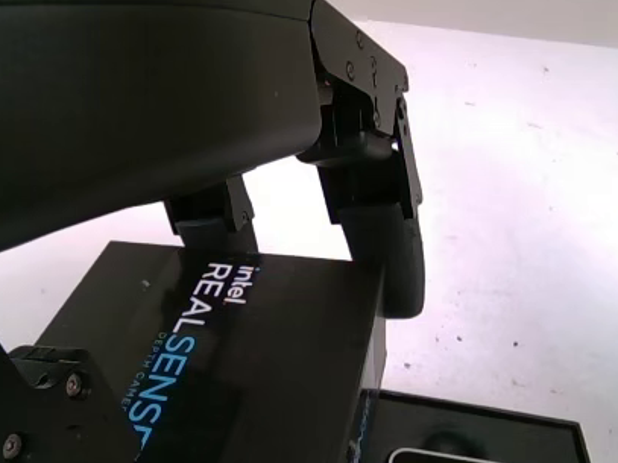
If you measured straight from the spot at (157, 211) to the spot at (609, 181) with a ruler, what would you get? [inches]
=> About 11in
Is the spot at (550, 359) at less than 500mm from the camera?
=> Yes
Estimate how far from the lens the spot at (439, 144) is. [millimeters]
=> About 401mm
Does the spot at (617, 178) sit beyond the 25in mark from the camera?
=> No
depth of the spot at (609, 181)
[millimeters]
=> About 386mm
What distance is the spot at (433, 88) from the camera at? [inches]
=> About 18in
